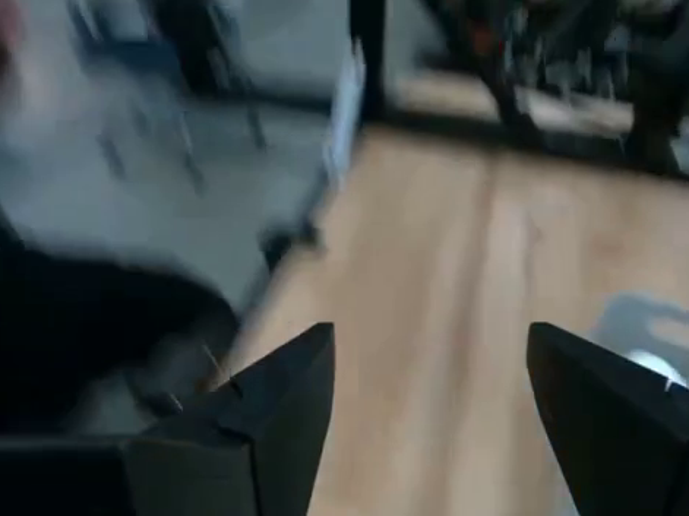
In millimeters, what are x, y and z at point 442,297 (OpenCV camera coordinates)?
(89, 35, 418)

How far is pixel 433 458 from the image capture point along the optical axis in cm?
32.1

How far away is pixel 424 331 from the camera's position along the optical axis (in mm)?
393

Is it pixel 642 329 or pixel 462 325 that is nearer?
pixel 642 329

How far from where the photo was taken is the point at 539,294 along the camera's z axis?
0.417m

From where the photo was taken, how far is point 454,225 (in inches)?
18.98

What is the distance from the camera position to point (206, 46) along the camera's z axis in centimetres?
65.2

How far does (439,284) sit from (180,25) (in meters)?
0.486

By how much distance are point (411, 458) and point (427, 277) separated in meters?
0.168

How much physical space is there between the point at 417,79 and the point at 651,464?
2.213 feet

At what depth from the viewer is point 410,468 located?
0.316 m

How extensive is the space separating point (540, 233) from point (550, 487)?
25.6 centimetres

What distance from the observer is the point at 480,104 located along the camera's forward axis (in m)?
0.619

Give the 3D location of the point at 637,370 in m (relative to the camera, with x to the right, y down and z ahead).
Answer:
(0.048, 0.019, 0.074)

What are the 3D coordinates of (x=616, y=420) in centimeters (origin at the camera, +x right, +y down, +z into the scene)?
(4.1, 2.5, 6.8)

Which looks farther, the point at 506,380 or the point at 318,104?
the point at 318,104

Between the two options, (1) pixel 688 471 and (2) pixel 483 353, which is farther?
(2) pixel 483 353

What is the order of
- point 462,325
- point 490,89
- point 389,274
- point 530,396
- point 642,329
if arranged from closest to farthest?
point 642,329 < point 530,396 < point 462,325 < point 389,274 < point 490,89

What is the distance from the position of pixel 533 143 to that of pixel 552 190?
0.085 m

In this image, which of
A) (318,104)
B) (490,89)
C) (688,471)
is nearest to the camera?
(688,471)

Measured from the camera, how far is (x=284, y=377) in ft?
0.250

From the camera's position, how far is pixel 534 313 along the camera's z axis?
0.403 metres

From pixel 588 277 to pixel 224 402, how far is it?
1.446 feet
